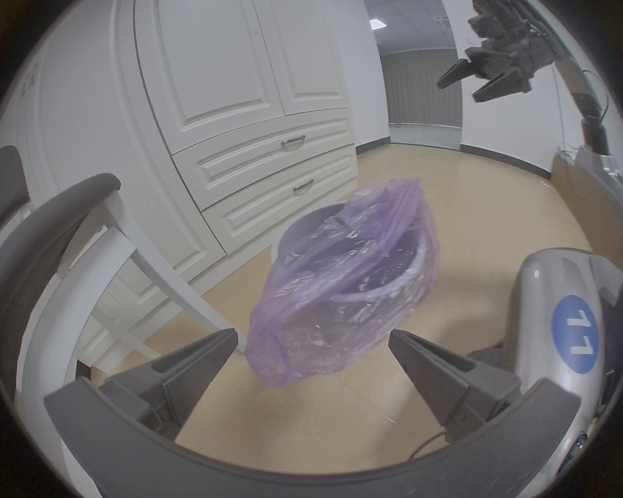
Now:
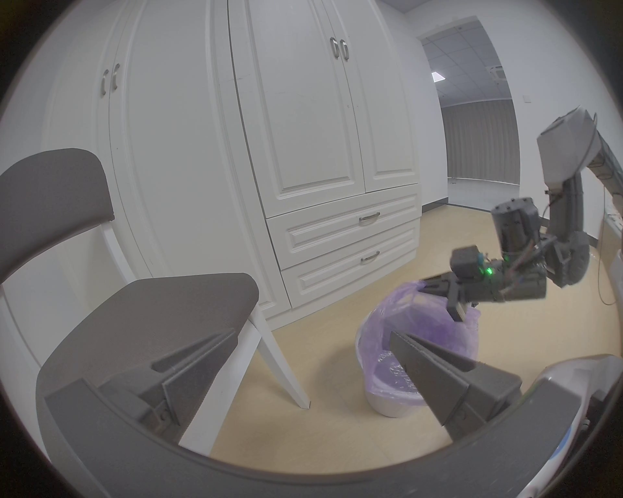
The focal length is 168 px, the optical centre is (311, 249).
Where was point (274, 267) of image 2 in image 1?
[192, 209]
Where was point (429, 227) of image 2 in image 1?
[371, 161]
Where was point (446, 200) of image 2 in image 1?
[388, 139]
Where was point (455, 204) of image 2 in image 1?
[399, 142]
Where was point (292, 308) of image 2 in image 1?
[227, 255]
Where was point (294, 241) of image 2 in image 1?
[208, 174]
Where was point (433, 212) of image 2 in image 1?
[375, 150]
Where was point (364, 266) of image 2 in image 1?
[299, 197]
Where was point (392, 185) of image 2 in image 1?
[316, 108]
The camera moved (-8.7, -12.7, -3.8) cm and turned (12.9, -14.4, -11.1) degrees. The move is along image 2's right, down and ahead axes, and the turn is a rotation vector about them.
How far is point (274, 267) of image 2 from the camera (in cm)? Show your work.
Match in image 1: (192, 209)
Lens distortion: too large to triangulate
Estimated depth ≈ 55.9 cm
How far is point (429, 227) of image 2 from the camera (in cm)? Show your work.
Match in image 1: (371, 161)
Lens distortion: too large to triangulate
Estimated depth ≈ 131.4 cm
